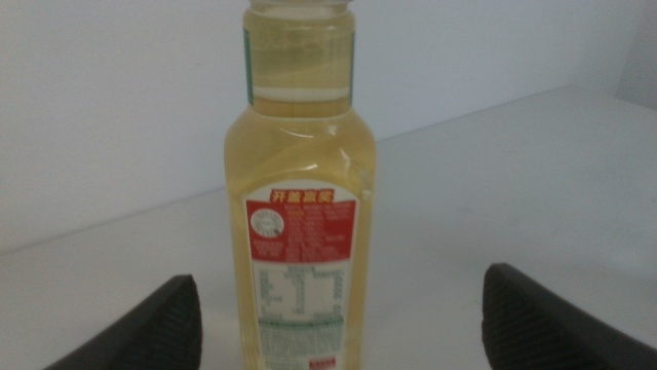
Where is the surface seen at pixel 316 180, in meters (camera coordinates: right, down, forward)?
(-0.004, -0.002, 0.173)

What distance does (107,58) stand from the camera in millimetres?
316

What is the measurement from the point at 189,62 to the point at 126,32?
0.05 metres

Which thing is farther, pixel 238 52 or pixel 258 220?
pixel 238 52

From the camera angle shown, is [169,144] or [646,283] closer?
[646,283]

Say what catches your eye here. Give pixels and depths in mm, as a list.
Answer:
- bottle (303, 206): 176 mm

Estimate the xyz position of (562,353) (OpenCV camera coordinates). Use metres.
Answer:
(0.042, 0.030, 0.083)

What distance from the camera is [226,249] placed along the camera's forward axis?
34.6 centimetres

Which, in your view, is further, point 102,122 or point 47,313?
point 102,122

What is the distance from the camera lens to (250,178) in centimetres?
17.5

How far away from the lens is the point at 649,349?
0.08 m

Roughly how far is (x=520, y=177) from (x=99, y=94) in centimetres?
37.0

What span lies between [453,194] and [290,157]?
27.6 centimetres

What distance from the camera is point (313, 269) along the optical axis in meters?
0.19

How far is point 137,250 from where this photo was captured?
0.34 metres

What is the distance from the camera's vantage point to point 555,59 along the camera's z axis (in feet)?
2.03

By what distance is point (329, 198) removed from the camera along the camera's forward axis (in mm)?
175

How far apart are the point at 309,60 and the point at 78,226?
0.26 metres
